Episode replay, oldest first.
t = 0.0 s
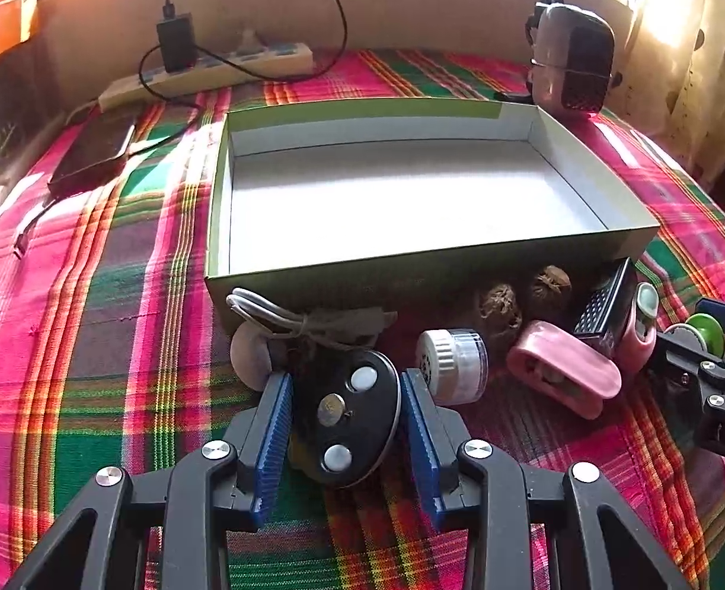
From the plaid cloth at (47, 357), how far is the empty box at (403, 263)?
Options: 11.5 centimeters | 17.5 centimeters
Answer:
17.5 centimeters
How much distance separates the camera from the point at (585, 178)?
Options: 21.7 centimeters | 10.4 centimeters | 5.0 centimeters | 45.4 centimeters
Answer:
21.7 centimeters
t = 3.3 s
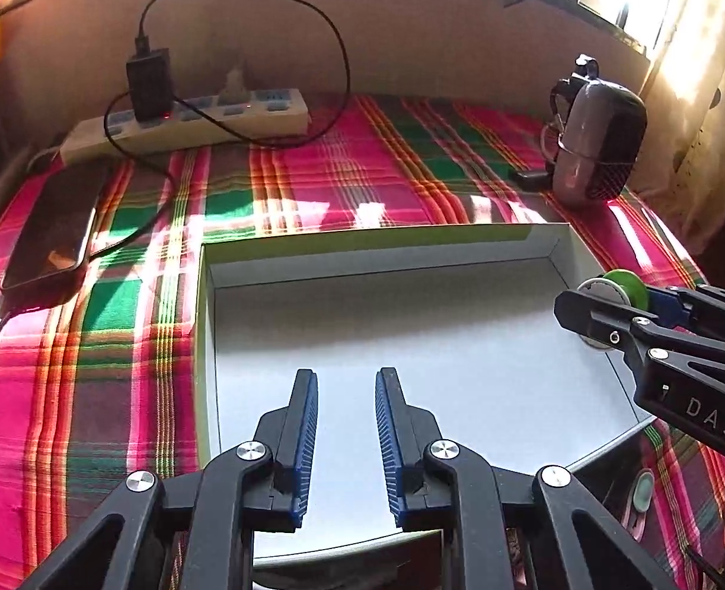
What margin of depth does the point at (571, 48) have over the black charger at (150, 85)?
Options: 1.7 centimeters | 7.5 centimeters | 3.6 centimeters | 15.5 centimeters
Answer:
15.5 centimeters
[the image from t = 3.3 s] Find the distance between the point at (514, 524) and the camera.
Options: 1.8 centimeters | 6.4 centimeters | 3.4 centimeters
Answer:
6.4 centimeters
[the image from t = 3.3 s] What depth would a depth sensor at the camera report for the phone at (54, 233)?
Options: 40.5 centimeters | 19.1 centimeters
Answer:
19.1 centimeters
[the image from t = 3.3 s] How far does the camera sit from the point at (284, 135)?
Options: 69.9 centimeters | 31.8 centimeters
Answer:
31.8 centimeters
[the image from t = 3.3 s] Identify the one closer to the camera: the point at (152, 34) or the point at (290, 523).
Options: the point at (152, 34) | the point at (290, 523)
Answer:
the point at (290, 523)
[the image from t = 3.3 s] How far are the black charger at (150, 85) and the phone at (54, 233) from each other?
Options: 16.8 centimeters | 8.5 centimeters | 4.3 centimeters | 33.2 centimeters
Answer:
16.8 centimeters
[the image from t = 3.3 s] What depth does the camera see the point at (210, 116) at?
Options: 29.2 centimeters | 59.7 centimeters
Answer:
29.2 centimeters
